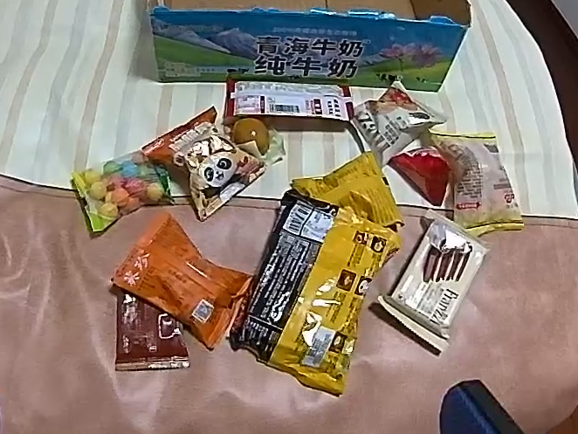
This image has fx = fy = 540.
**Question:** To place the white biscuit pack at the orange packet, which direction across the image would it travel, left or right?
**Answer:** left

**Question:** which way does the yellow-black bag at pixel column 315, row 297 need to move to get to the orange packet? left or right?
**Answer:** left

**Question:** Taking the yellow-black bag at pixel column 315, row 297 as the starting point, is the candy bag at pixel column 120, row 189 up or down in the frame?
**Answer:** up

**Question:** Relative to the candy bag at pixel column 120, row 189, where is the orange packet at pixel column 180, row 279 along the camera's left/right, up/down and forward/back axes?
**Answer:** right: 2.7 inches; down: 3.7 inches; back: 1.8 inches

